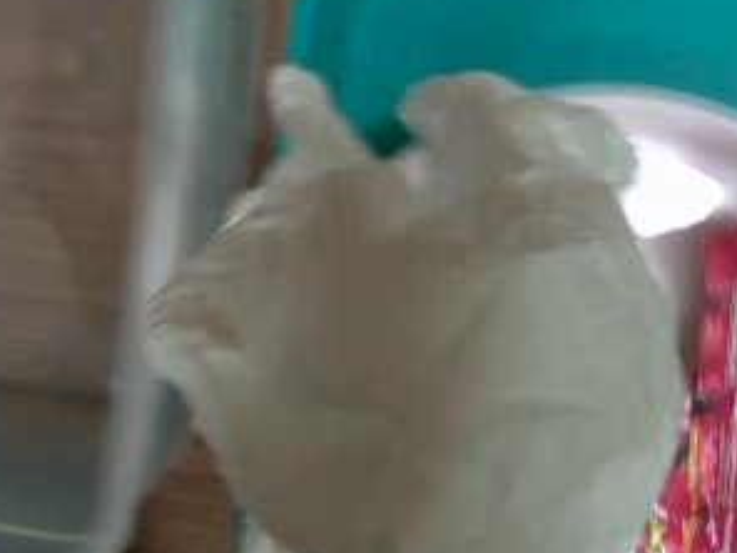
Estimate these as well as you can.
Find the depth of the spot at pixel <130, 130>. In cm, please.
26.2 cm
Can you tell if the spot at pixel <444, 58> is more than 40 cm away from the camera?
no
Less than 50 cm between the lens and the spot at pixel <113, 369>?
yes
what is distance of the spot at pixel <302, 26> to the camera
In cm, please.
24.1 cm
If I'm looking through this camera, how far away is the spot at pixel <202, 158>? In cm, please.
18.3 cm
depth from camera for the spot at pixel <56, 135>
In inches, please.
10.5 in
